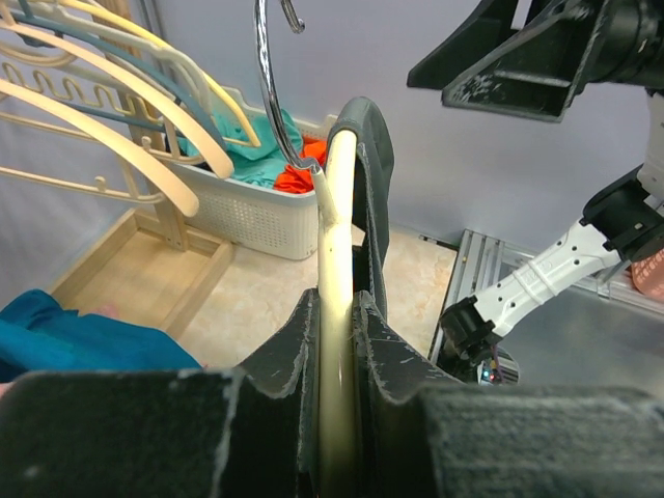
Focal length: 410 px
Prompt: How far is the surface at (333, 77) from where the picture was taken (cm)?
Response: 78.3

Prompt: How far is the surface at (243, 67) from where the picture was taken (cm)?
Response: 85.5

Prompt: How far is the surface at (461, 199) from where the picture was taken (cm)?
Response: 87.3

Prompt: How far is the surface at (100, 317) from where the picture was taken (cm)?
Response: 70.6

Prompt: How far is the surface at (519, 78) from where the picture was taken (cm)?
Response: 25.7

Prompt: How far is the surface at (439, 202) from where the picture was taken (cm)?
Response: 90.1

